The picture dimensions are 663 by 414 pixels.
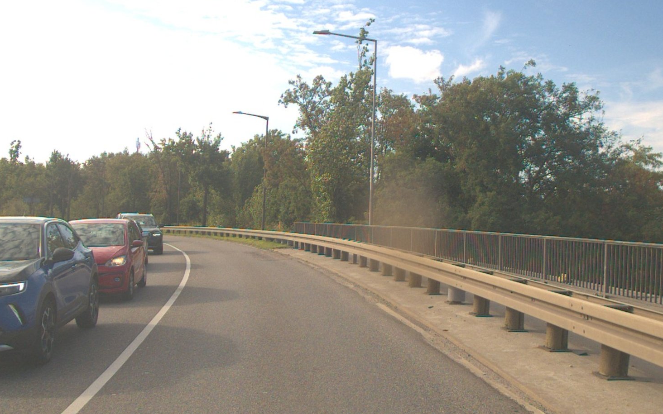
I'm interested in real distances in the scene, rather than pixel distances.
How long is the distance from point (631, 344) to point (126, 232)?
10.6 metres

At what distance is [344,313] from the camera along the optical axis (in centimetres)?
1122

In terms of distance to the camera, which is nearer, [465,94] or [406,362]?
[406,362]

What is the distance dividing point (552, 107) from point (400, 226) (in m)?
9.18

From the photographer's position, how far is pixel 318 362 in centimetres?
756

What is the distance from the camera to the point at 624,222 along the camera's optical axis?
30650mm

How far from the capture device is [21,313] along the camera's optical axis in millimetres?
7261

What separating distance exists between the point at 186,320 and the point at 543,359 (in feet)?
17.9

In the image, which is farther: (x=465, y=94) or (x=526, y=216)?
(x=465, y=94)

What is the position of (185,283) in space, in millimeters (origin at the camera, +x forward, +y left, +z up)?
(16113, 3234, -1614)

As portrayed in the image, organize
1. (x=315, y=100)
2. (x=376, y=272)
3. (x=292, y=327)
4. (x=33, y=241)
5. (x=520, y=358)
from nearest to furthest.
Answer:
1. (x=520, y=358)
2. (x=33, y=241)
3. (x=292, y=327)
4. (x=376, y=272)
5. (x=315, y=100)

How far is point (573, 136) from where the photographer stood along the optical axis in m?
31.2

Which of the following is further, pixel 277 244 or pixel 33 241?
pixel 277 244

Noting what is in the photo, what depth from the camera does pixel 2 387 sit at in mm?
6671

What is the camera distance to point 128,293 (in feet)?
43.9

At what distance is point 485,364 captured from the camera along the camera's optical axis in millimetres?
7356

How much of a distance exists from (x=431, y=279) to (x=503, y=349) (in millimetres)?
5090

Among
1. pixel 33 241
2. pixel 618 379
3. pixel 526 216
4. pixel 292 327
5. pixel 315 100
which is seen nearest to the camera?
pixel 618 379

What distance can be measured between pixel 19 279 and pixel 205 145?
173ft

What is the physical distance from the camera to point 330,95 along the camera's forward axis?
147 ft

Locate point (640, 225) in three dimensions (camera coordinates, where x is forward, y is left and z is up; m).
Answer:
(30.31, -12.73, -0.71)

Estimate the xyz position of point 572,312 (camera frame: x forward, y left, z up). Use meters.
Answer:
(6.85, -2.25, -0.94)

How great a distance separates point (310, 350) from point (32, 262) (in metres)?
3.41
